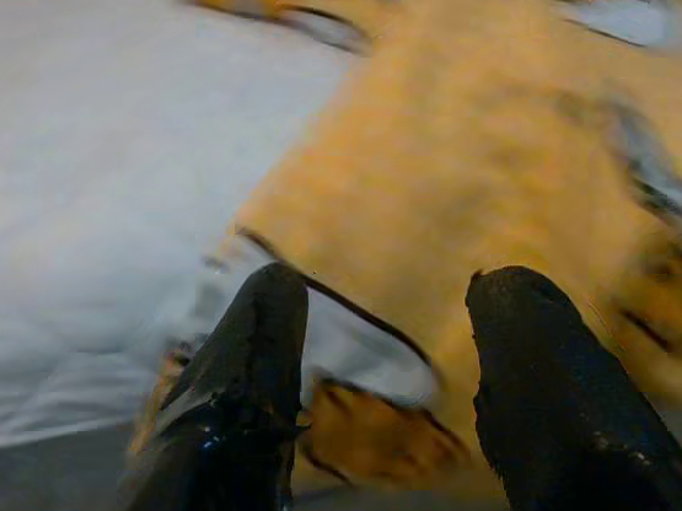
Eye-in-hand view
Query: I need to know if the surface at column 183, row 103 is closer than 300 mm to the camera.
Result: no
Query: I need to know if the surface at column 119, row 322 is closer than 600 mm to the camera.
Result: yes
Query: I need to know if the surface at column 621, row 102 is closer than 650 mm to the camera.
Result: yes
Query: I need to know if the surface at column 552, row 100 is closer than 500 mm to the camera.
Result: yes
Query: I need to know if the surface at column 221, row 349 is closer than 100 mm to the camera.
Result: yes
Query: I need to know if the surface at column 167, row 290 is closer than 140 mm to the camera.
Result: no
